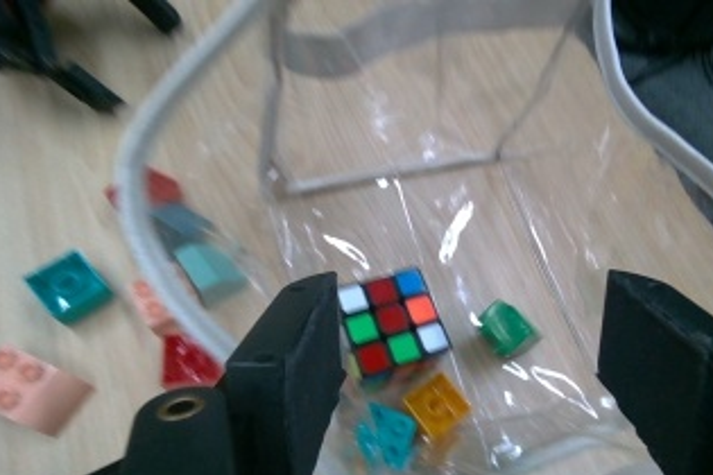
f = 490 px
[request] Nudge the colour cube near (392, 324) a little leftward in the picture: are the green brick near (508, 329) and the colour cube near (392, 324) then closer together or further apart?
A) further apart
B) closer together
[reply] A
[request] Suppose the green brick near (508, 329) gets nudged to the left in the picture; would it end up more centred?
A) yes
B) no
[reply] A
